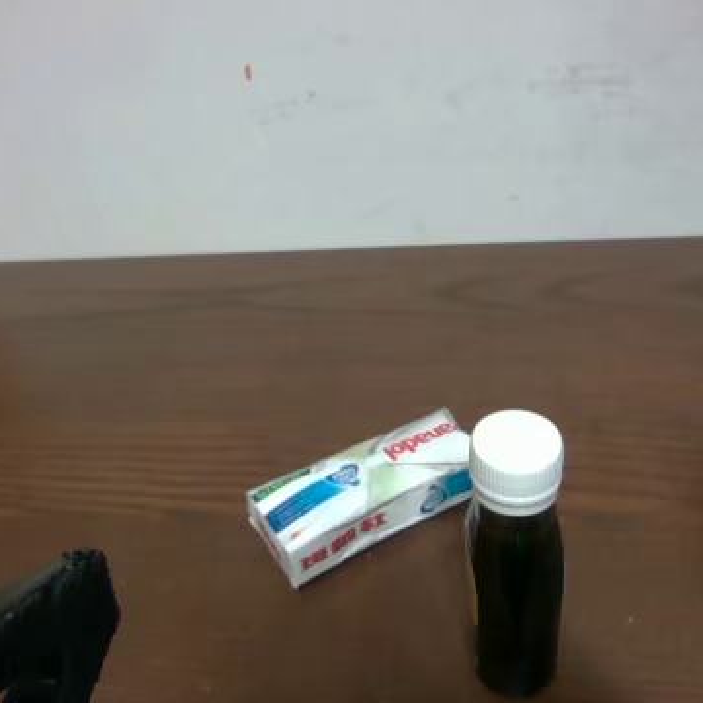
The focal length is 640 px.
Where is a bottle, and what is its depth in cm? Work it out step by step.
Position in the image: (514, 543)
Edges: (467, 553), (563, 553)
Size in the image = 563 − 467 = 96 px
Real size ≈ 3.1 cm
Depth = focal length × real size / size in the image = 640 × 3.1 / 96 = 20.7 cm
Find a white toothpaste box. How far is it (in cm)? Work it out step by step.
Position in the image: (336, 506)
Edges: (345, 452), (387, 536)
Size in the image = √((387 − 345)² + (536 − 452)²) = 94 px
Real size ≈ 4.5 cm
Depth = focal length × real size / size in the image = 640 × 4.5 / 94 = 30.6 cm
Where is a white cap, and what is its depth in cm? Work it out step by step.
Position in the image: (518, 442)
Edges: (516, 411), (516, 514)
Size in the image = 514 − 411 = 103 px
Real size ≈ 3.3 cm
Depth = focal length × real size / size in the image = 640 × 3.3 / 103 = 20.5 cm
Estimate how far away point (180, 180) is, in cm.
61.4
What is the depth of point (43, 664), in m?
0.080
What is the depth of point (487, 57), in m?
0.528
